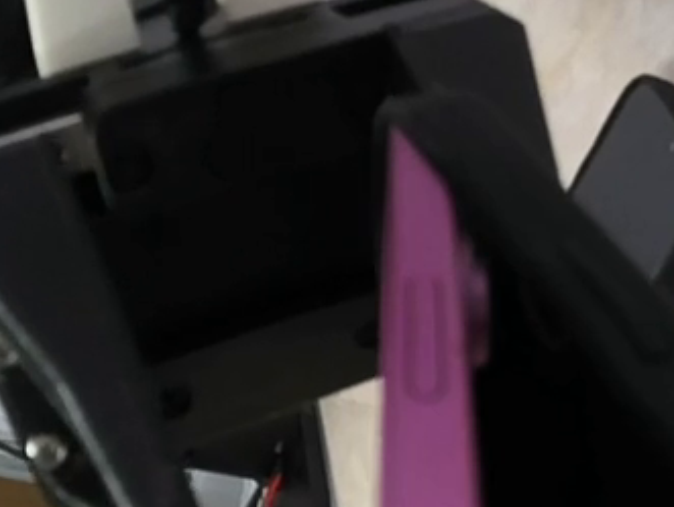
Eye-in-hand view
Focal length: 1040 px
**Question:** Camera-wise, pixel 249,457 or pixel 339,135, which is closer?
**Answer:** pixel 339,135

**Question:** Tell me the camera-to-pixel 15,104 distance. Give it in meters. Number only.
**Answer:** 0.168

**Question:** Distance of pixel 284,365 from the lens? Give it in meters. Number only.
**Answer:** 0.182

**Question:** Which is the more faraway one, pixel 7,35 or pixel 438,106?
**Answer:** pixel 7,35

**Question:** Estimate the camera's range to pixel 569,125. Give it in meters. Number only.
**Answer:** 0.405

